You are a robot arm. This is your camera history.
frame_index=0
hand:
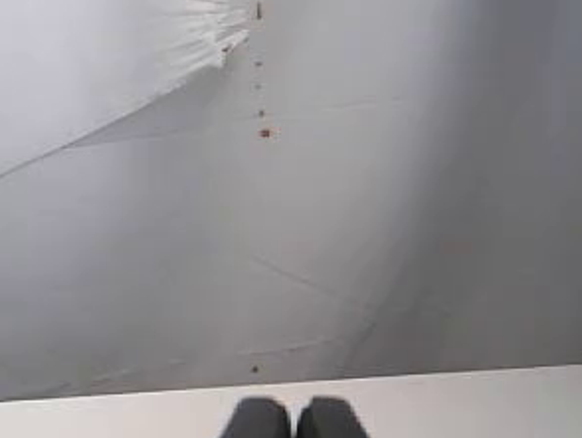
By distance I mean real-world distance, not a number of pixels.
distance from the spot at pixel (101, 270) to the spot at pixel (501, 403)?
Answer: About 0.480 m, straight-line.
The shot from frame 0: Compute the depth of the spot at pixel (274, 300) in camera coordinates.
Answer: The spot at pixel (274, 300) sits about 1.057 m away.
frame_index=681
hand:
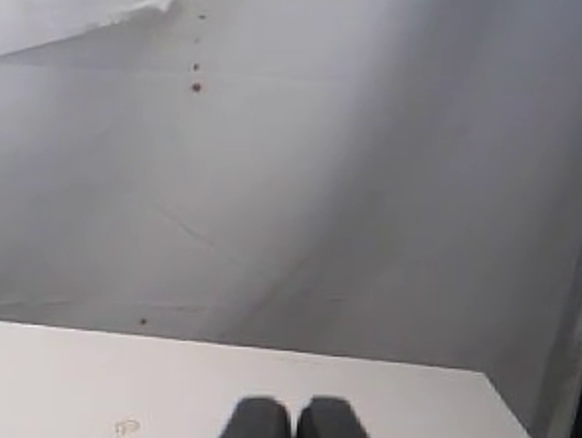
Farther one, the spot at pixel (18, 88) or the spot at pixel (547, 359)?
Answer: The spot at pixel (547, 359) is the more distant one.
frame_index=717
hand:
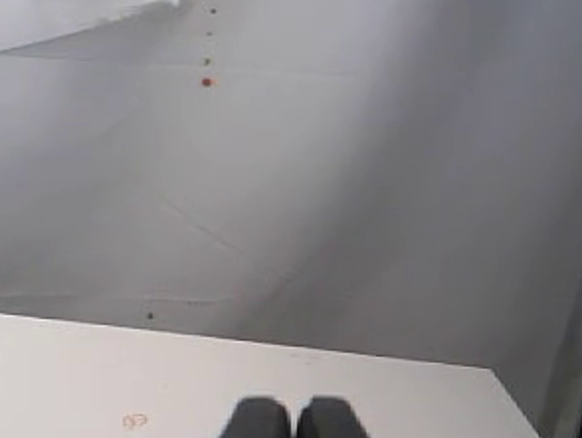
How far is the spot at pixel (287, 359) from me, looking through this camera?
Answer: Depth: 0.729 m.
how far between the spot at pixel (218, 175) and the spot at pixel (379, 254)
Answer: Best guess: 0.202 m.
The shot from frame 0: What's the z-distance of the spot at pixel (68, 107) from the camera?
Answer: About 0.964 m.
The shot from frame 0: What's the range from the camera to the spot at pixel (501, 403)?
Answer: I'd estimate 0.704 m.
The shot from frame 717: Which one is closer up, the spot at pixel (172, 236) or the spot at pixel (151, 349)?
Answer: The spot at pixel (151, 349) is nearer.
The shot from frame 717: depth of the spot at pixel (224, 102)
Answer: Close to 1.011 m.
